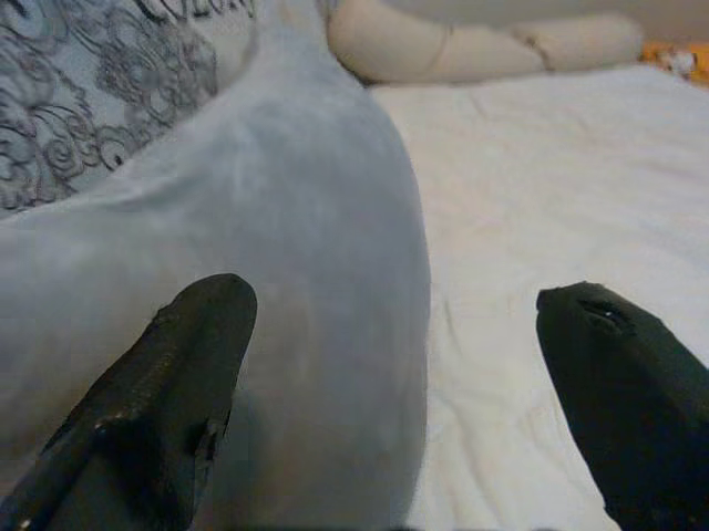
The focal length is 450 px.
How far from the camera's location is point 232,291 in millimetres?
91

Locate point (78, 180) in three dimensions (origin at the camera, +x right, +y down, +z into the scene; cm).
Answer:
(-13.4, -4.1, 21.2)

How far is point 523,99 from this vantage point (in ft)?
3.025

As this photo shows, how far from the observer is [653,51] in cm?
108.4

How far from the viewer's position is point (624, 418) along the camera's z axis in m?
0.073

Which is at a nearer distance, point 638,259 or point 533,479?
point 533,479

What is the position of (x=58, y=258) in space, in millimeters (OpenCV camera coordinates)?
(-71, -2, 105)

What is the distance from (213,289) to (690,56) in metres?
1.316

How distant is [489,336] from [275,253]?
0.904 feet

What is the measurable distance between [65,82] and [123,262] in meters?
0.156

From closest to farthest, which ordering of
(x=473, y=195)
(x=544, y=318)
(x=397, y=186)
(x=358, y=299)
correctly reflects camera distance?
(x=544, y=318) < (x=358, y=299) < (x=397, y=186) < (x=473, y=195)

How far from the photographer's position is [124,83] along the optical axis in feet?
0.851

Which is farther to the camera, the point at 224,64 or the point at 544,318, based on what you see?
the point at 224,64

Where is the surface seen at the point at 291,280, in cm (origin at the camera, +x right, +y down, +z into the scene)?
(-2.5, 0.5, 16.4)

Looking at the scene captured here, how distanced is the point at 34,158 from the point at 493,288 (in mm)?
377

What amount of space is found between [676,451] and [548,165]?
26.58 inches

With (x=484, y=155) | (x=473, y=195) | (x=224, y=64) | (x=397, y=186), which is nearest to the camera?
(x=397, y=186)

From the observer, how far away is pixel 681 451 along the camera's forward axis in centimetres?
6.2

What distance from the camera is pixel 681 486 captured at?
6.2cm

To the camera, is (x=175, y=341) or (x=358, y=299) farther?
(x=358, y=299)

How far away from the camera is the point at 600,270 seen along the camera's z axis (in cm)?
45.7

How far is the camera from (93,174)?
22.3 cm

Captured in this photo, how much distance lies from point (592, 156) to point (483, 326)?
1.447 feet
